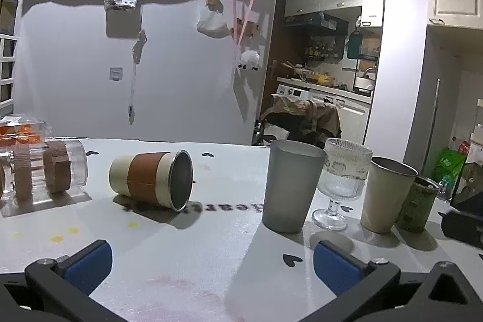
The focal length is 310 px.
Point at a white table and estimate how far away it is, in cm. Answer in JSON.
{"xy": [193, 265], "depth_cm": 31.1}
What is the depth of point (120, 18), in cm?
112.4
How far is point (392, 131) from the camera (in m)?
1.785
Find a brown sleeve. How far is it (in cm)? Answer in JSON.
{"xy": [152, 180], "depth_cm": 38.6}
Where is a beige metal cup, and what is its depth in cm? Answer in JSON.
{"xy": [388, 193], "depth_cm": 39.0}
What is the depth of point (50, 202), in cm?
38.9
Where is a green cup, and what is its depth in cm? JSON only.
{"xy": [418, 204], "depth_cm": 41.3}
